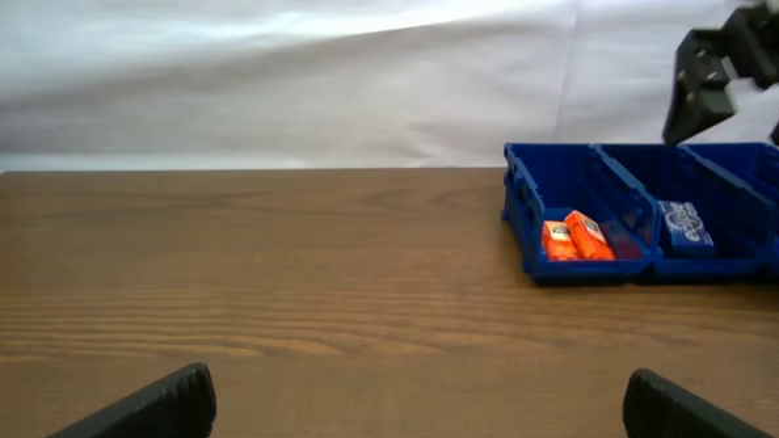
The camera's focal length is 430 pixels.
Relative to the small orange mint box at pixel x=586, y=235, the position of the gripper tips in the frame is lower.
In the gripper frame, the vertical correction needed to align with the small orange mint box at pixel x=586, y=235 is 10.2 centimeters down.
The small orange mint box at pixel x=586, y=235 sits 39.6 centimeters from the camera.
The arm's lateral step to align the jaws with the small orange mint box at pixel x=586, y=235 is 14.6 centimeters to the right.
